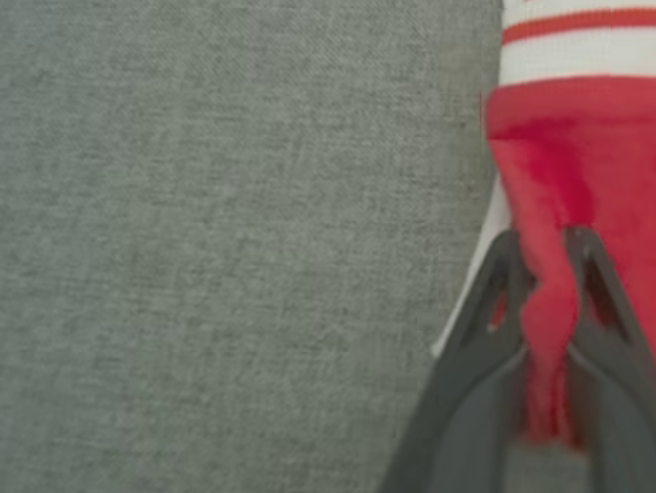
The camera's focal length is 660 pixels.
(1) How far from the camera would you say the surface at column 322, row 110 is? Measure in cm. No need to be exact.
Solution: 13 cm
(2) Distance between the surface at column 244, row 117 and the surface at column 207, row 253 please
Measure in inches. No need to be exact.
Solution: 1 in
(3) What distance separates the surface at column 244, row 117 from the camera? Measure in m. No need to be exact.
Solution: 0.14 m
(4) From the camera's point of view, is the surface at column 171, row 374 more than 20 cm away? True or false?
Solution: false
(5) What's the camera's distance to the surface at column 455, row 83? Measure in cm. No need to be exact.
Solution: 13 cm
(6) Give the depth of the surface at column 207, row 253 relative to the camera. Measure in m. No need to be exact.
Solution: 0.13 m
